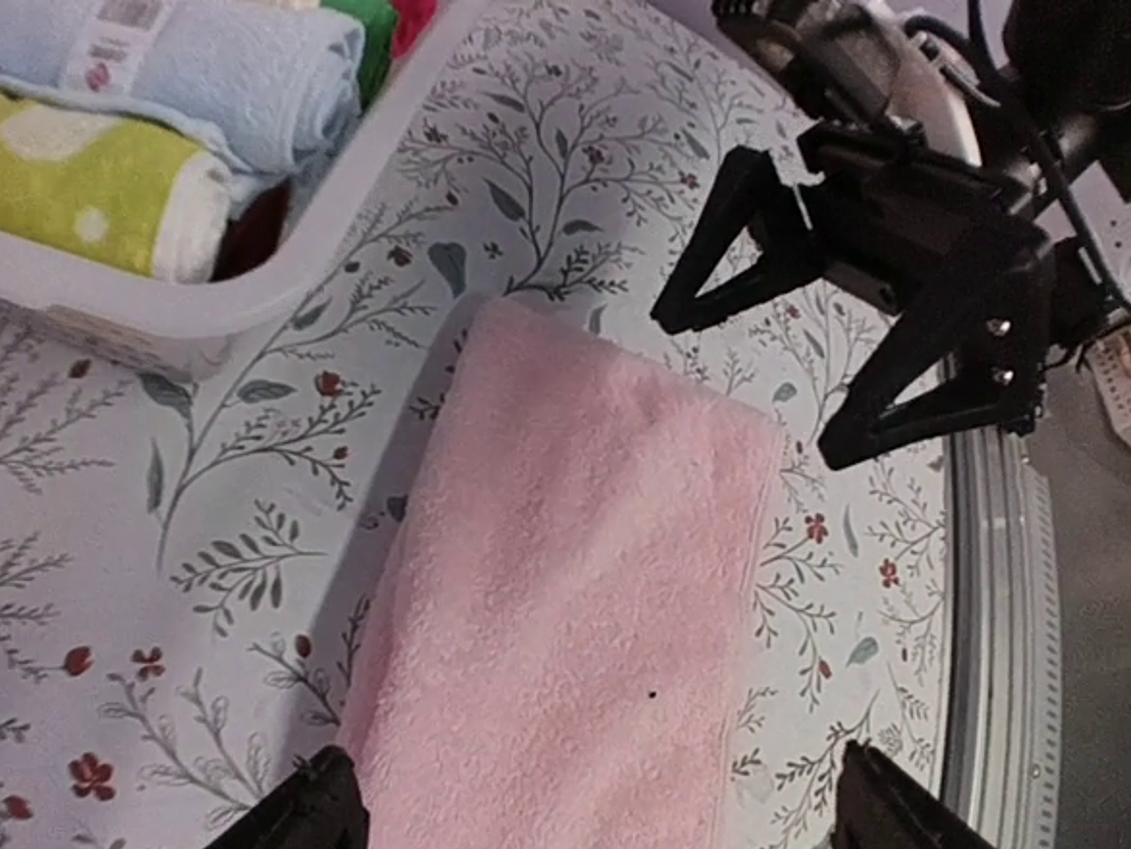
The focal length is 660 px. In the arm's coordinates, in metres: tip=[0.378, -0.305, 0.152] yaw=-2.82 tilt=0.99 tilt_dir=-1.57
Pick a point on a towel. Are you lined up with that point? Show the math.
Towel: pixel (539, 705)
Where the gripper would land, going straight down: (433, 769)
Error right in the image ≈ 0.039 m
Error up in the image ≈ 0.024 m
Image right, in the arm's axes = (cos(yaw), sin(yaw)) = (cos(-2.82), sin(-2.82)) = (-0.949, -0.316)
Image up, in the arm's axes = (-sin(yaw), cos(yaw)) = (0.316, -0.949)
Move = error right × image right + error up × image up = 0.039 × (-0.949, -0.316) + 0.024 × (0.316, -0.949) = (-0.029, -0.035) m
New position = tip + move = (0.378, -0.305) + (-0.029, -0.035) = (0.349, -0.340) m
Length of the move = √((-0.029)² + (-0.035)²) = 0.045 m
Lined up (within 0.02 m)? 0.045 ≥ 0.02, so no
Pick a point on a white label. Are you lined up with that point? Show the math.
White label: pixel (114, 39)
Where the gripper would land, going straight down: (433, 769)
Error right in the image ≈ -0.158 m
Error up in the image ≈ 0.187 m
Image right, in the arm's axes = (cos(yaw), sin(yaw)) = (cos(-2.82), sin(-2.82)) = (-0.949, -0.316)
Image up, in the arm's axes = (-sin(yaw), cos(yaw)) = (0.316, -0.949)
Move = error right × image right + error up × image up = -0.158 × (-0.949, -0.316) + 0.187 × (0.316, -0.949) = (0.209, -0.128) m
New position = tip + move = (0.378, -0.305) + (0.209, -0.128) = (0.587, -0.433) m
Length of the move = √(0.209² + (-0.128)²) = 0.245 m
Lined up (within 0.02 m)? 0.245 ≥ 0.02, so no
